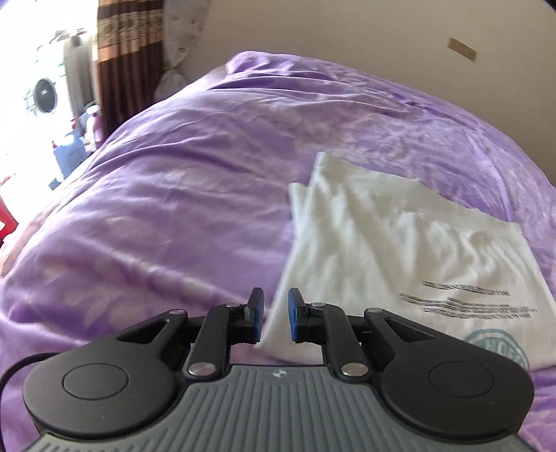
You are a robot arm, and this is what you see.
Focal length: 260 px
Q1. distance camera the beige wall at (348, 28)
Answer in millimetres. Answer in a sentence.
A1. The photo places the beige wall at (348, 28) at a depth of 1280 mm.

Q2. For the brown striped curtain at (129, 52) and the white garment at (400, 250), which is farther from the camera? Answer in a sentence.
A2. Comparing how far the brown striped curtain at (129, 52) and the white garment at (400, 250) are from the camera, the farther is the brown striped curtain.

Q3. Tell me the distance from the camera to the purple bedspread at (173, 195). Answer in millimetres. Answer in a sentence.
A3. From where the picture was taken, the purple bedspread at (173, 195) is about 263 mm away.

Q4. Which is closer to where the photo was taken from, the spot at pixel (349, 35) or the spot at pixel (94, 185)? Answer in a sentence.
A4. Comparing the spot at pixel (349, 35) with the spot at pixel (94, 185), the nearer to the camera is the spot at pixel (94, 185).

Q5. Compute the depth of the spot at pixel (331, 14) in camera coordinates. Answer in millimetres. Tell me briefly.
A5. The depth of the spot at pixel (331, 14) is 1230 mm.

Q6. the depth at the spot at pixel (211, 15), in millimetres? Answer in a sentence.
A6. Looking through the camera, the spot at pixel (211, 15) is about 1298 mm away.

